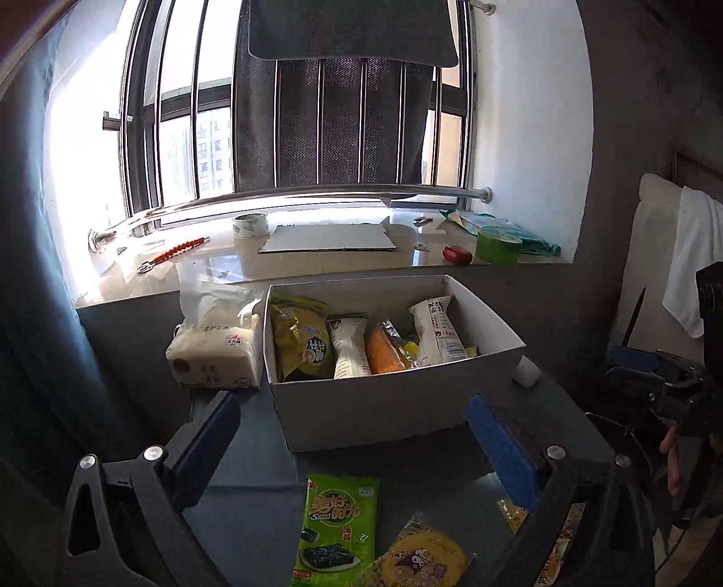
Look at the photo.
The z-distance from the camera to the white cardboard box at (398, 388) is 25 cm.
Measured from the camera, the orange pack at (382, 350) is 37 cm away.
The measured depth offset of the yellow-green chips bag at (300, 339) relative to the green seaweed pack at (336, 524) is 15 cm.
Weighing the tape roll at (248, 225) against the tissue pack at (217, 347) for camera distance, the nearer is the tissue pack.
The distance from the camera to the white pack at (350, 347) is 36 cm.
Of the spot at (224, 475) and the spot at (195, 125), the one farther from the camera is the spot at (195, 125).
